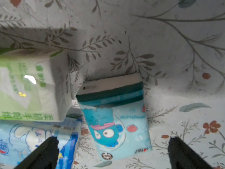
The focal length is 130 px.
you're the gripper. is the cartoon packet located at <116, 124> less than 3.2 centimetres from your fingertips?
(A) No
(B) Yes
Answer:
(B)
